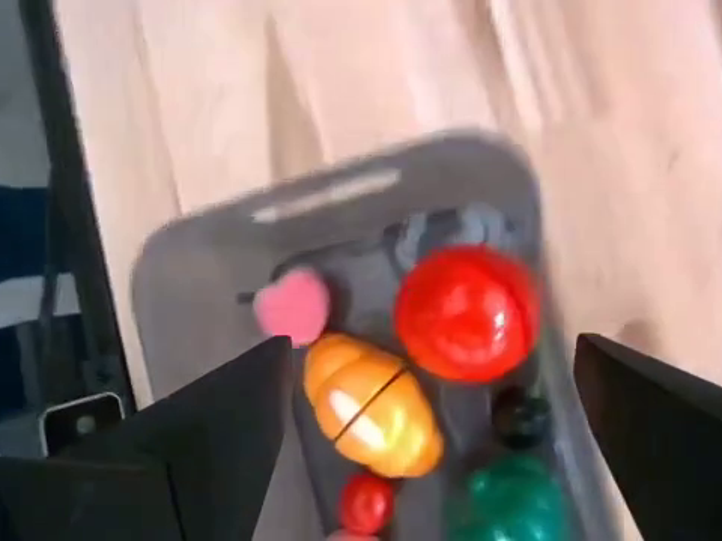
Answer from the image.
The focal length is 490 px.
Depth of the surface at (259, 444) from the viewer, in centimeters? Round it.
approx. 9 cm

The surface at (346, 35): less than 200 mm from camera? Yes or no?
no

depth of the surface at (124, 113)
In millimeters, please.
approx. 274 mm

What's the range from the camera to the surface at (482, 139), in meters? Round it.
approx. 0.14 m

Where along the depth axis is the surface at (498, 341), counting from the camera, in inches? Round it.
approx. 7 in

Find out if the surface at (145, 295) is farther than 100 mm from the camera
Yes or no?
yes

